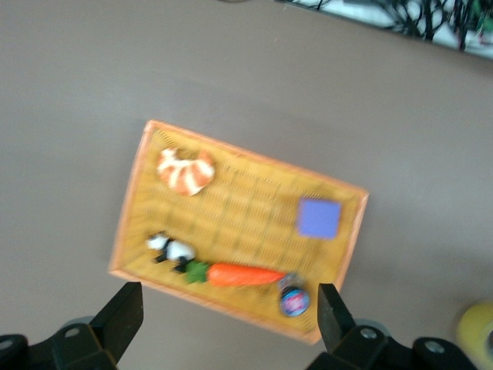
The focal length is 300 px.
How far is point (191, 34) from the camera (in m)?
0.559
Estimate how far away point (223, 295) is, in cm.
55.7
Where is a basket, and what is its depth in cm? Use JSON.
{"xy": [240, 221], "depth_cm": 57.9}
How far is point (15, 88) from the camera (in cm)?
58.0
